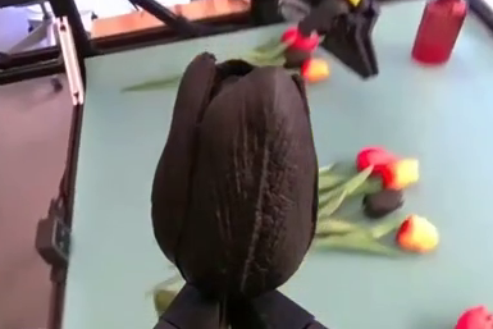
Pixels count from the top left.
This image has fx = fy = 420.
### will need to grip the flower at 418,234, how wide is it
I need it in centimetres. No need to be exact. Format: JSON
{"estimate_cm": 4}

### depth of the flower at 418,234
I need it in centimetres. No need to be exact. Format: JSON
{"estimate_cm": 48}

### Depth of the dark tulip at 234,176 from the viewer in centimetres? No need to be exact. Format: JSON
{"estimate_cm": 8}

